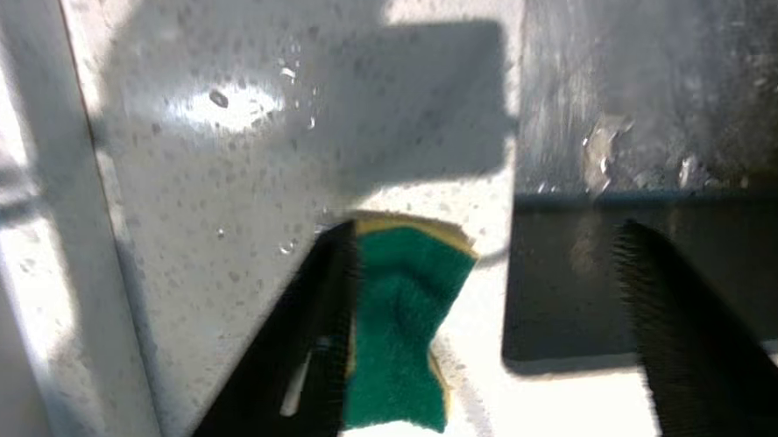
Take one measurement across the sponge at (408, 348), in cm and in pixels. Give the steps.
True span ≈ 8.6 cm
Edges: (404, 420), (417, 218)
Span in pixels = sqrt((417 - 404)^2 + (420 - 218)^2) = 202 px
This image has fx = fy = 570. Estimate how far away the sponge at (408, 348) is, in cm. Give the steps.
Distance from the camera = focal length * true span / span in pixels = 570 * 8.6 / 202 = 24.3 cm
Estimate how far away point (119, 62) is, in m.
0.184
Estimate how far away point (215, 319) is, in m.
0.233
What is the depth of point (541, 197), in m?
0.467
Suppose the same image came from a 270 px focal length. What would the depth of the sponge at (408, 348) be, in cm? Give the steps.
Distance from the camera = focal length * true span / span in pixels = 270 * 8.6 / 202 = 11.5 cm
